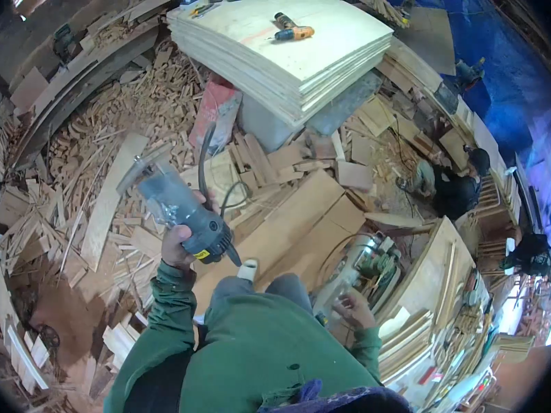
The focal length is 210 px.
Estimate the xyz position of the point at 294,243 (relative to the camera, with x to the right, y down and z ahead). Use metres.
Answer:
(0.129, 0.242, 1.384)

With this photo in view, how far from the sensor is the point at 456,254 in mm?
893

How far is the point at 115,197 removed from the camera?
4.585ft

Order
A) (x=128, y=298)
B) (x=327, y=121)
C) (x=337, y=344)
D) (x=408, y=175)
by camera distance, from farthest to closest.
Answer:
(x=408, y=175), (x=128, y=298), (x=327, y=121), (x=337, y=344)

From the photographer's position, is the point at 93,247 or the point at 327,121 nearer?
the point at 327,121

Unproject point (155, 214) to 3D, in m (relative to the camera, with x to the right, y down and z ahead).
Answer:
(-0.172, 0.013, 0.269)

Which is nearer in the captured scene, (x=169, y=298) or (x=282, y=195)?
(x=169, y=298)

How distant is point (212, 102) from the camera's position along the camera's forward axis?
1159mm

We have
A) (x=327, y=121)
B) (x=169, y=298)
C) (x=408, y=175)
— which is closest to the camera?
(x=169, y=298)

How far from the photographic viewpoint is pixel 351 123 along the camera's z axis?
1719mm

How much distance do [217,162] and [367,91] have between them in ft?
3.719

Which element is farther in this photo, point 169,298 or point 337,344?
point 169,298

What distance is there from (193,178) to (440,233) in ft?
5.255

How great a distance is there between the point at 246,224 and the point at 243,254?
0.694 feet

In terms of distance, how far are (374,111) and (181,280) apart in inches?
84.06

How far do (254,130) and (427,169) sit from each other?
146.8cm

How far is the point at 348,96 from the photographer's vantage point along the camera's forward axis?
937mm

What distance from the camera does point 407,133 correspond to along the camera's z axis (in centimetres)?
180.1

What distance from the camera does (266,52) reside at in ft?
2.052

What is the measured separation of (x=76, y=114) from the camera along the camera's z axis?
4.486ft

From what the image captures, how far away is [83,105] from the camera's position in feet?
4.490

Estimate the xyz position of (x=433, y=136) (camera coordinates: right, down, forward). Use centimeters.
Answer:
(182.2, -76.9, 182.8)

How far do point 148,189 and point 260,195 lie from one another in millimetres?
1246
